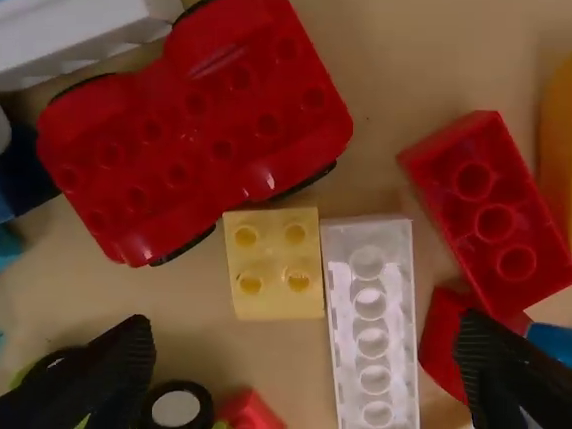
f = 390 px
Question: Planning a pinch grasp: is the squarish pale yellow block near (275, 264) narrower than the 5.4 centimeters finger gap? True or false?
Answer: True

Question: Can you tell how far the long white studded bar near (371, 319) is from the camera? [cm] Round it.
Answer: About 14 centimeters

